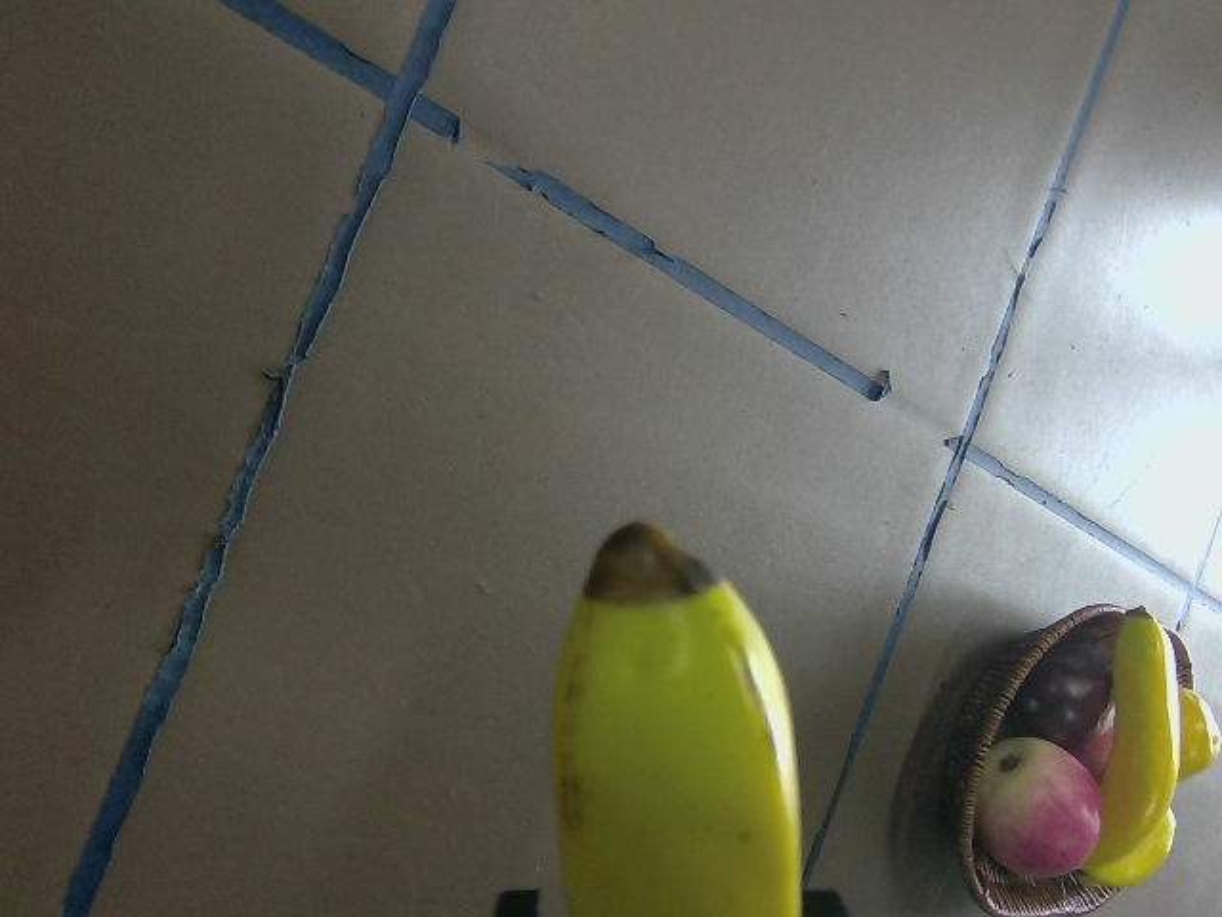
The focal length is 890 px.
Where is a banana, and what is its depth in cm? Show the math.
Position in the image: (673, 726)
Edge pixels: (554, 727), (789, 716)
Size in pixels = √((789 − 554)² + (727 − 716)²) = 235 px
True size ≈ 3.6 cm
Distance = focal length × true size / size in pixels = 890 × 3.6 / 235 = 13.6 cm
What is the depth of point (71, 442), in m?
0.281
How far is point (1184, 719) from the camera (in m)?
0.657
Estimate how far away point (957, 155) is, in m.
0.501
